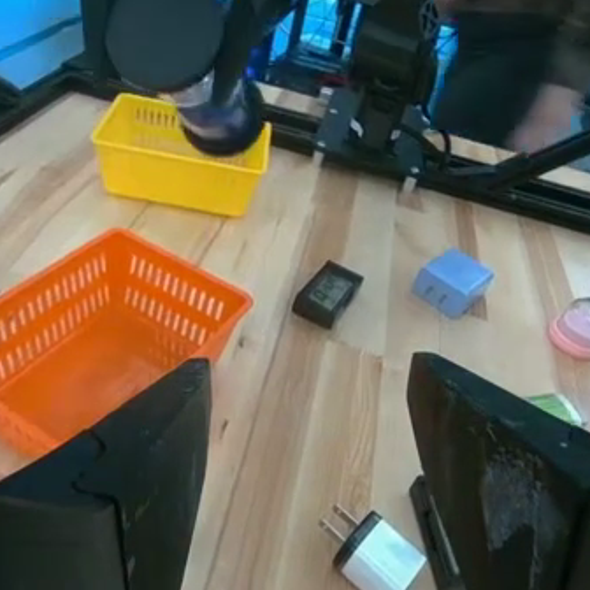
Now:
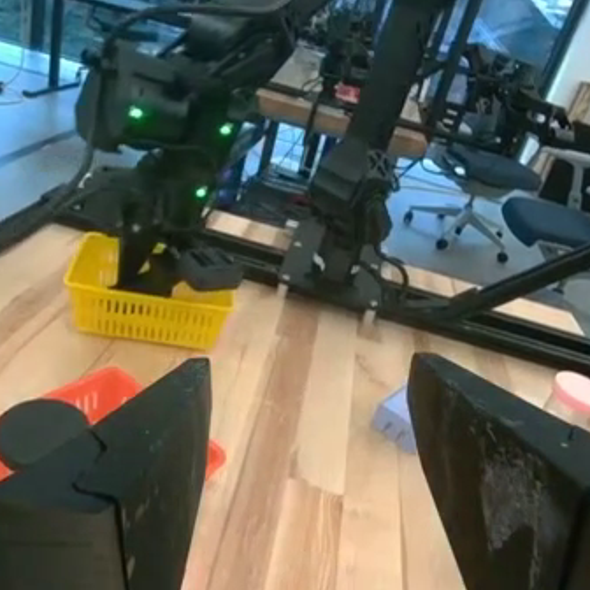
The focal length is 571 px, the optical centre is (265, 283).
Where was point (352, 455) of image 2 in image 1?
[392, 318]
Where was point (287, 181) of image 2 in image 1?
[318, 60]
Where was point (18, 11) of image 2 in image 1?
out of view
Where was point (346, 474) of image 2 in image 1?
[387, 337]
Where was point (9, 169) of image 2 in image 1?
[29, 54]
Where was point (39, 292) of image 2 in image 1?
[67, 161]
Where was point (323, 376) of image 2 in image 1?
[362, 243]
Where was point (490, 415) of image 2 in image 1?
on the gripper
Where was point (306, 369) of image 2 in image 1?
[344, 236]
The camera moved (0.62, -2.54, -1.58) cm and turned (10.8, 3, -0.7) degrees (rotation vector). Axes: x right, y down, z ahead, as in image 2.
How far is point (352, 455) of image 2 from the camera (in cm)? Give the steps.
In image 1: (392, 318)
Lens distortion: small
Without the rotation = (392, 318) rotated by (-10.8, -3, 0.7) degrees = (363, 429)
Disparity in y = 429 − 455 = -26 px
Pixels from centre = 429 − 283 = 146 px
Depth = (focal length × move down − pixels from centre × move ahead) / disparity = (571 × (-2.54) − 146 × (-1.58)) / (-26) = (-1450.34 − (-230.68)) / (-26) = -1219.66 / (-26) = 46.9 cm
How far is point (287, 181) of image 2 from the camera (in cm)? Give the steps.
In image 1: (318, 60)
Lens distortion: small
Without the rotation = (318, 60) rotated by (-10.8, -3, 0.7) degrees = (288, 178)
Disparity in y = 178 − 181 = -3 px, too small to triangulate
Depth by eye ≈ 311.4 cm
